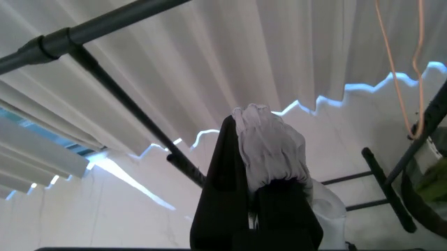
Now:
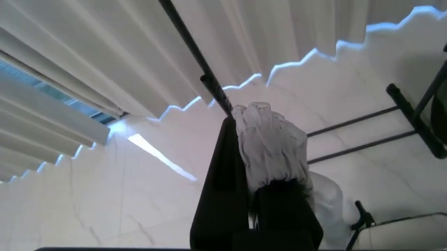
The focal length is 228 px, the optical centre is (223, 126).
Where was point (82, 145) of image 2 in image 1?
[57, 175]
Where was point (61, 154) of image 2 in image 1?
[34, 183]
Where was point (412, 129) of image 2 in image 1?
[384, 197]
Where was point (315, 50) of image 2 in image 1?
[297, 102]
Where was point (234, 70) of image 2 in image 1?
[216, 117]
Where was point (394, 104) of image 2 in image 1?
[369, 169]
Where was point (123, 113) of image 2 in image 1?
[104, 146]
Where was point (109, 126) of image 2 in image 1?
[87, 158]
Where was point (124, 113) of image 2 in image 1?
[105, 146]
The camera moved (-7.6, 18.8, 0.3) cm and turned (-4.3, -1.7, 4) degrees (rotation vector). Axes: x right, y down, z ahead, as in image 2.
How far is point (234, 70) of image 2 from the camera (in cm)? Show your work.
Same point in image 1: (216, 117)
Lens distortion: small
Without the rotation = (216, 117) rotated by (4.3, 1.7, -4) degrees = (222, 100)
Disparity in y = 100 - 70 = 30 px
Pixels from centre = 100 - 126 = -26 px
Depth = (focal length * move down - pixels from centre * move ahead) / disparity = (228 * 18.8 - (-26) * 0.3) / 30 = (4286.4 - (-7.8)) / 30 = 4294.2 / 30 = 143.1 cm
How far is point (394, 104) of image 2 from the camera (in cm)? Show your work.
Same point in image 1: (369, 169)
Lens distortion: small
Without the rotation = (369, 169) rotated by (4.3, 1.7, -4) degrees = (379, 142)
Disparity in y = 142 - 104 = 38 px
Pixels from centre = 142 - 126 = 16 px
Depth = (focal length * move down - pixels from centre * move ahead) / disparity = (228 * 18.8 - 16 * 0.3) / 38 = (4286.4 - 4.8) / 38 = 4281.6 / 38 = 112.7 cm
